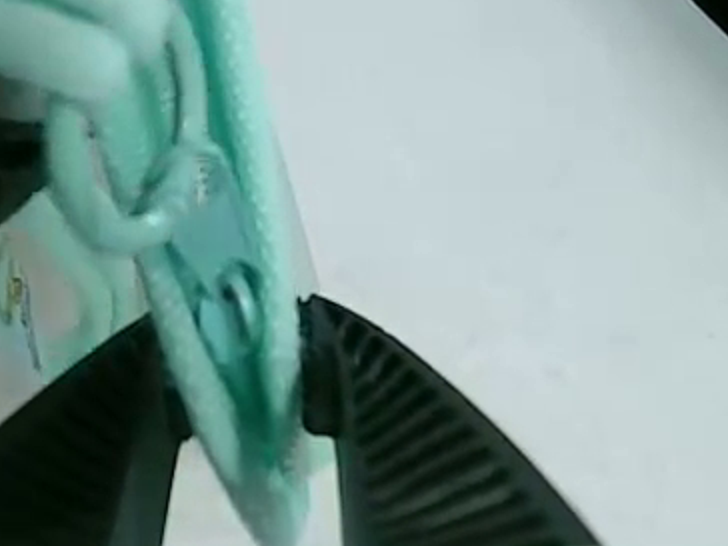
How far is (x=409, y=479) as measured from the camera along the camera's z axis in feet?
0.33

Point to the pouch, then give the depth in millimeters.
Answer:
[265,463], 130 millimeters

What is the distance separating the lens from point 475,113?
1.212ft

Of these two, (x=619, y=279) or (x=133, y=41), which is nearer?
(x=133, y=41)

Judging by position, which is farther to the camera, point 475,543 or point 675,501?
point 675,501

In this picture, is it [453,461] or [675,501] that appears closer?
[453,461]

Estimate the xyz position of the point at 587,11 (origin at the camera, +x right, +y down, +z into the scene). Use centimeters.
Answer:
(10.2, -12.0, 41.2)

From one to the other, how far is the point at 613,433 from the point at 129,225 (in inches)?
10.23

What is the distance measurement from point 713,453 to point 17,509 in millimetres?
299

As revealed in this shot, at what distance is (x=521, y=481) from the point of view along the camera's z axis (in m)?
0.10

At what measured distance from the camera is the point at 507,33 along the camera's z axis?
1.287 ft

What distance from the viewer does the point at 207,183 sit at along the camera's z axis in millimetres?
113

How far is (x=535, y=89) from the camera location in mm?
384

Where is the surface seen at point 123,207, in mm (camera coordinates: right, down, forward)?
(-29, -8, 108)

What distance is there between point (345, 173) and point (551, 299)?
0.297 ft

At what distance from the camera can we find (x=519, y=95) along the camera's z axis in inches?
14.97

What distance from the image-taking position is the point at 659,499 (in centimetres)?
32.7
